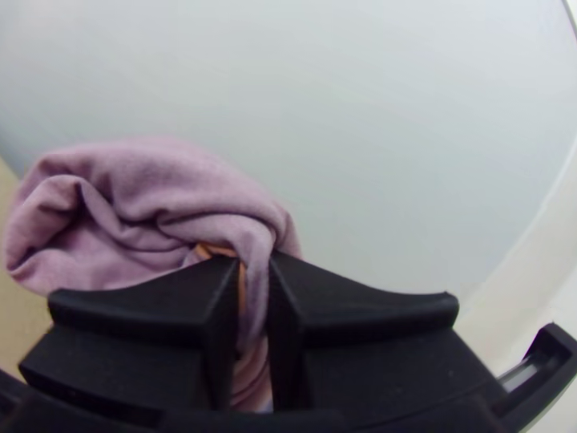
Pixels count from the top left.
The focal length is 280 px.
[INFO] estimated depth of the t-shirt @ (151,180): 8.3 centimetres
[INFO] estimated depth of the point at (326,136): 36.9 centimetres
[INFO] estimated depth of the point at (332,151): 38.1 centimetres
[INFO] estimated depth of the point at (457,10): 28.3 centimetres
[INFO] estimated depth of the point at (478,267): 56.9 centimetres
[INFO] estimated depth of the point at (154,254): 9.3 centimetres
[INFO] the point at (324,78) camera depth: 32.9 centimetres
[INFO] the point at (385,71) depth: 33.1 centimetres
